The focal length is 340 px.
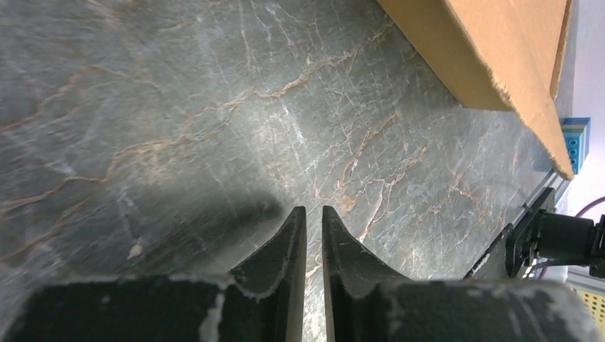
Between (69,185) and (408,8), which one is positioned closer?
(69,185)

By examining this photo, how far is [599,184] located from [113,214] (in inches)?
32.19

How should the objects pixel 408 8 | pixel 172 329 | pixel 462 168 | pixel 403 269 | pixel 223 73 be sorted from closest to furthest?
pixel 172 329 < pixel 223 73 < pixel 408 8 < pixel 403 269 < pixel 462 168

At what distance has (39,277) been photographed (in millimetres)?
97

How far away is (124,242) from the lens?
0.363 ft

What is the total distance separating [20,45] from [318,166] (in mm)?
115

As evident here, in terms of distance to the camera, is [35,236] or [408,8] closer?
[35,236]

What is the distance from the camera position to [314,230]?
169mm

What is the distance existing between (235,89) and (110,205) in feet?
0.196

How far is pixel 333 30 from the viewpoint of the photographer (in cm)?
16.3

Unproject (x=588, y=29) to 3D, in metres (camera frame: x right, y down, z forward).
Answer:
(0.505, -0.249, 0.566)

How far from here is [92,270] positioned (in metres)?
0.105

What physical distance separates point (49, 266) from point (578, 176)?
2.723ft

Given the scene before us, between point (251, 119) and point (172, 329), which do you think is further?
point (251, 119)

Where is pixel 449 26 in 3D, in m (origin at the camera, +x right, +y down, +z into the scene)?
(0.077, -0.076, 0.171)

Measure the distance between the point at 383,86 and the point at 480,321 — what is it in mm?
180

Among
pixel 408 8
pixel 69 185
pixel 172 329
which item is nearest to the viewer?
pixel 172 329

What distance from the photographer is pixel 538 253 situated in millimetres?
429

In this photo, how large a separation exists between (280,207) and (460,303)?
0.124m

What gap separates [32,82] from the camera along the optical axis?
0.092 m

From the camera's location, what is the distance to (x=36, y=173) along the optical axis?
0.095 m

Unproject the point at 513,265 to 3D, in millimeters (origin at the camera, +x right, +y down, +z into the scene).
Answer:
(252, 113, 387)

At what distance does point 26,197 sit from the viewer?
94 mm
